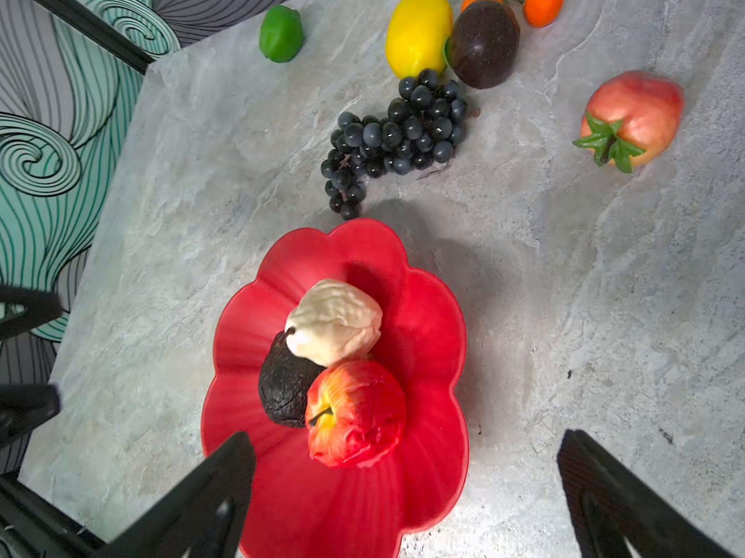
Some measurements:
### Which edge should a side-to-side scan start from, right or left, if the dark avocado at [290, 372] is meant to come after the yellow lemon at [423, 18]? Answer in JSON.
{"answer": "right"}

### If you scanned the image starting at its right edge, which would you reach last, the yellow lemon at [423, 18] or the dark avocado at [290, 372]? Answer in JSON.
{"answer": "the dark avocado"}

